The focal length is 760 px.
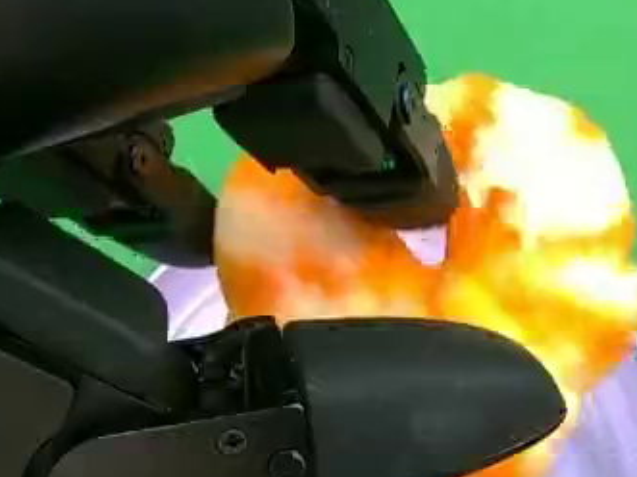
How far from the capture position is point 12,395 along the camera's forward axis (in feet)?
0.267

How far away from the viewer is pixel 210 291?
0.975ft

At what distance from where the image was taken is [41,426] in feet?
0.274

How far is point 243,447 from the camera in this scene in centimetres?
9.1

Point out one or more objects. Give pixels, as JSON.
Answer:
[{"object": "bread", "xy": [530, 220]}]

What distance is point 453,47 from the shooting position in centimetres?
42.4

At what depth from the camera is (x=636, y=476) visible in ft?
0.828

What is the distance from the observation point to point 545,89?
0.404 meters
